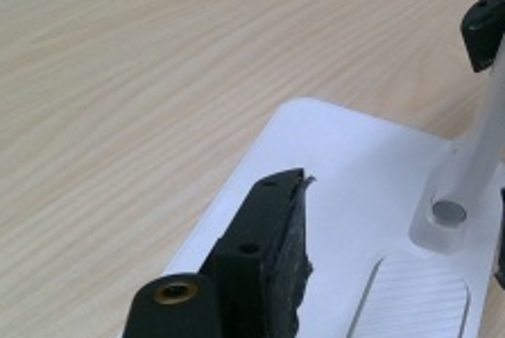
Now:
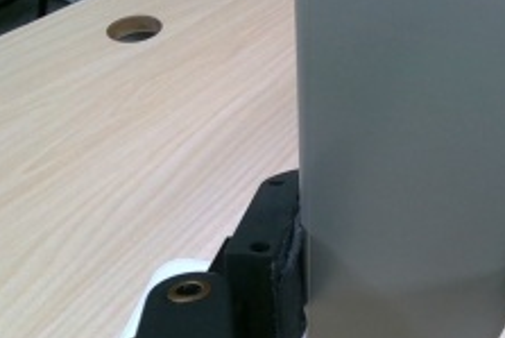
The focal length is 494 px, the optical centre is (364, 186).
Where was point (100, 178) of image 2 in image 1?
[119, 61]
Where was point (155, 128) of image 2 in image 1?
[189, 18]
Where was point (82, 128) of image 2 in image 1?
[106, 6]
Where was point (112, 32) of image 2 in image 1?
out of view
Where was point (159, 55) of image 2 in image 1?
out of view
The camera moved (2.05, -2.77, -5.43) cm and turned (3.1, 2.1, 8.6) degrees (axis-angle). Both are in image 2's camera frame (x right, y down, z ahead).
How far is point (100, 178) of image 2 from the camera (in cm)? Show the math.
Same point in image 1: (119, 61)
Lens distortion: small
With the camera's turn undone = (119, 61) rotated by (-3.1, -2.1, -8.6) degrees = (84, 126)
Disparity in y = 126 − 178 = -52 px
Pixels from centre = 126 − 186 = -60 px
Depth = (focal length × move down − pixels from centre × move ahead) / disparity = (494 × (-2.77) − (-60) × (-5.43)) / (-52) = (-1368.38 − 325.8) / (-52) = -1694.18 / (-52) = 32.6 cm
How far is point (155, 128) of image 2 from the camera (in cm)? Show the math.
Same point in image 1: (189, 18)
Lens distortion: small
With the camera's turn undone = (189, 18) rotated by (-3.1, -2.1, -8.6) degrees = (150, 74)
Disparity in y = 74 − 128 = -54 px
Pixels from centre = 74 − 186 = -112 px
Depth = (focal length × move down − pixels from centre × move ahead) / disparity = (494 × (-2.77) − (-112) × (-5.43)) / (-54) = (-1368.38 − 608.16) / (-54) = -1976.54 / (-54) = 36.6 cm
